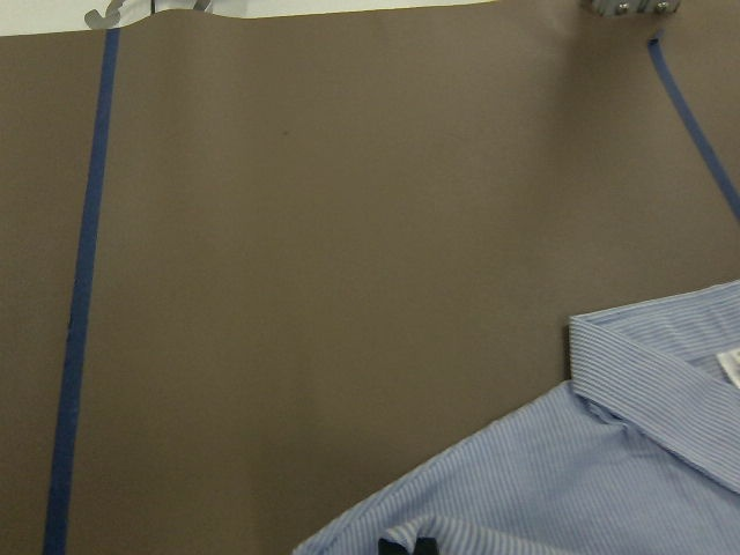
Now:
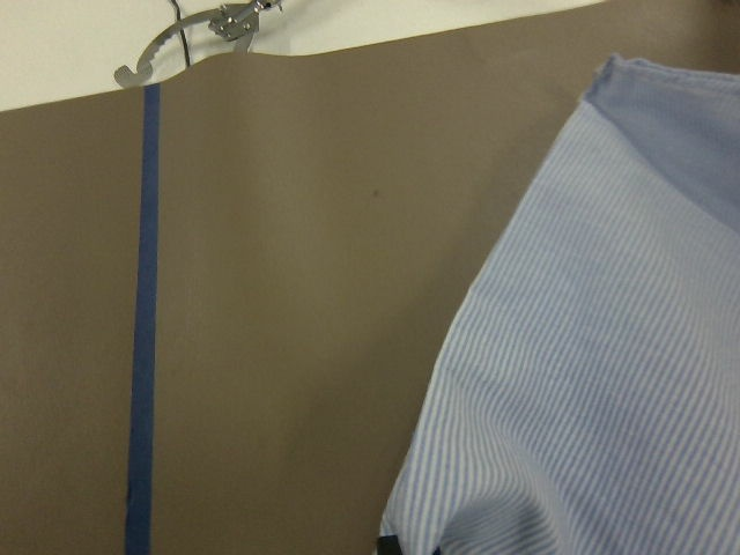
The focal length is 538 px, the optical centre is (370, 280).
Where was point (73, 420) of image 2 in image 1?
[55, 325]
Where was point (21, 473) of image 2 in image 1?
[11, 368]
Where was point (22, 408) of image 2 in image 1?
[11, 316]
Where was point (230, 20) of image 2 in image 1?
out of view
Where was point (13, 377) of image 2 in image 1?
out of view
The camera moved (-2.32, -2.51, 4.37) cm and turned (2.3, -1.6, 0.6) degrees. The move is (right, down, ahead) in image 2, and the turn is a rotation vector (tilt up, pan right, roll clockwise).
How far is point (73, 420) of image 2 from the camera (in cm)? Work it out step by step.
Same point in image 1: (55, 325)
Lens distortion: small
With the camera's turn undone = (55, 325) rotated by (-2.3, 1.6, -0.6) degrees = (74, 349)
Disparity in y = 349 - 420 = -71 px
Pixels from centre = 349 - 280 = 69 px
Depth = (focal length * move down - pixels from centre * move ahead) / disparity = (538 * (-2.51) - 69 * 4.37) / (-71) = (-1350.38 - 301.53) / (-71) = -1651.91 / (-71) = 23.3 cm
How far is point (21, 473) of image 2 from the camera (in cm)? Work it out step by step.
Same point in image 1: (11, 368)
Lens distortion: small
With the camera's turn undone = (11, 368) rotated by (-2.3, 1.6, -0.6) degrees = (31, 392)
Disparity in y = 392 - 473 = -81 px
Pixels from centre = 392 - 280 = 112 px
Depth = (focal length * move down - pixels from centre * move ahead) / disparity = (538 * (-2.51) - 112 * 4.37) / (-81) = (-1350.38 - 489.44) / (-81) = -1839.82 / (-81) = 22.7 cm
